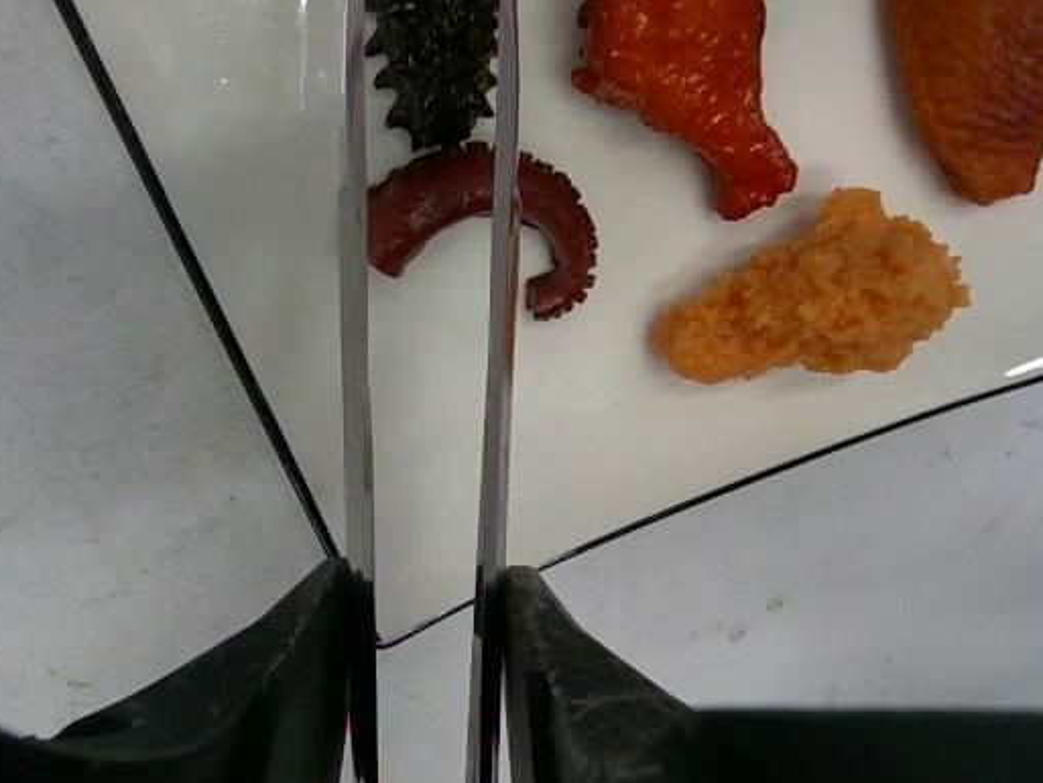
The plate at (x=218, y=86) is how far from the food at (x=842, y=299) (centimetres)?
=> 14.6cm
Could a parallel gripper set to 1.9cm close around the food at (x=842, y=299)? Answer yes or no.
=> no
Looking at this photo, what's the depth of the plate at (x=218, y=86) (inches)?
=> 6.8in
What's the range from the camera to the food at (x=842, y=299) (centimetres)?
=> 17.9cm
